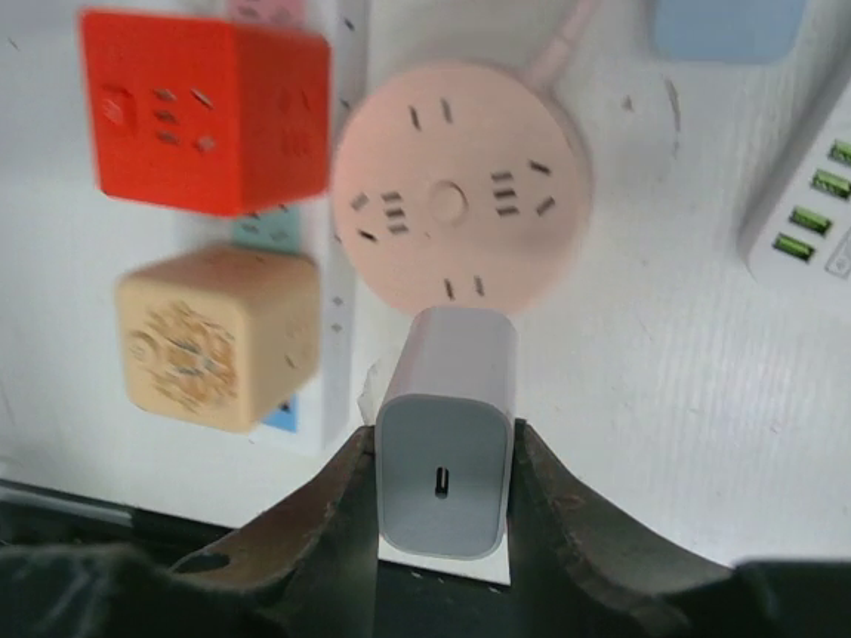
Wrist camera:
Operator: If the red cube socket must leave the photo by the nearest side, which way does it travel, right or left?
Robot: left
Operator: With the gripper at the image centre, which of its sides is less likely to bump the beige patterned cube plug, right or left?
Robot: right
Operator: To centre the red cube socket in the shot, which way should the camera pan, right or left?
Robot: left
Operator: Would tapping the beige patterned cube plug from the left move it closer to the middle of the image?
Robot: yes
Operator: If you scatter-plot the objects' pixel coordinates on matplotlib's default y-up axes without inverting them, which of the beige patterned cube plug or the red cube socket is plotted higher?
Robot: the beige patterned cube plug
